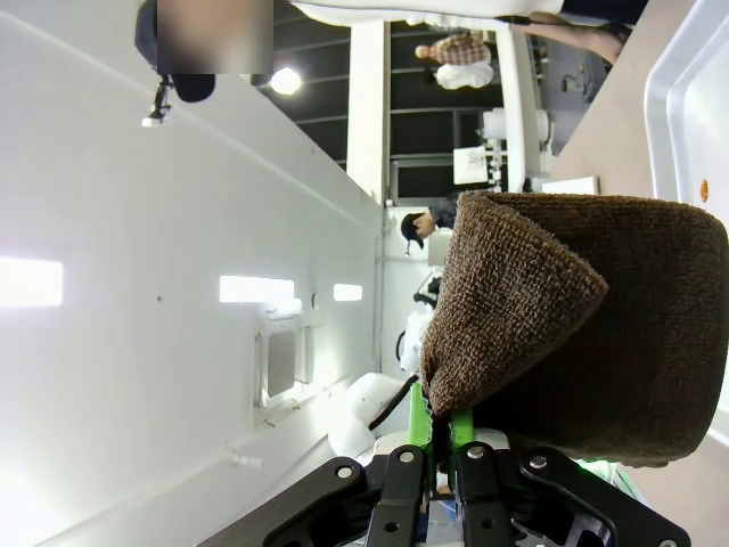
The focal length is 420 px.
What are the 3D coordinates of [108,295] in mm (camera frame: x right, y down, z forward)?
(-1132, 45, 1658)

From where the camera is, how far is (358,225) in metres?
5.30

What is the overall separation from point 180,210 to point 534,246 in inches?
91.86

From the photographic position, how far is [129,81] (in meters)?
1.64

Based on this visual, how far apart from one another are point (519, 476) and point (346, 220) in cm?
490.2

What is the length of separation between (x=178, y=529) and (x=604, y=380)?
2.50 metres

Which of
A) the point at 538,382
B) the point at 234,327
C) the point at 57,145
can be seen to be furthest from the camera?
the point at 234,327

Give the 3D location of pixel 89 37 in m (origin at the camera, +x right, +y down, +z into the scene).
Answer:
(-1.202, -1.111, 1.337)

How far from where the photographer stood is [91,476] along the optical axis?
143.5cm

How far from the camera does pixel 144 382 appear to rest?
185.4 cm

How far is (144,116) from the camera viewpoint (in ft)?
5.93

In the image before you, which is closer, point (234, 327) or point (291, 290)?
point (234, 327)

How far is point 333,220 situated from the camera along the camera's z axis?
4.48 meters

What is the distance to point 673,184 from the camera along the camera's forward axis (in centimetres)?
34.6

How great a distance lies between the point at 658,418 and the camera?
11.0 cm

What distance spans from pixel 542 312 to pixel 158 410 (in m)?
2.23

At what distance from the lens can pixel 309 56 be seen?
583.7 cm

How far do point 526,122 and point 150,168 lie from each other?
1878mm

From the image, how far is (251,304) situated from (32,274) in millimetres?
1728

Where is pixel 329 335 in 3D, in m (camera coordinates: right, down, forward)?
(-0.298, 0.520, 4.310)

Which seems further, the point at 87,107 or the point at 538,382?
the point at 87,107

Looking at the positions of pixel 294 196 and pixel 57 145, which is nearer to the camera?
pixel 57 145

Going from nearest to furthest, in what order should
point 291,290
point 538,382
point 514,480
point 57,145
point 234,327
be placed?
point 514,480, point 538,382, point 57,145, point 234,327, point 291,290
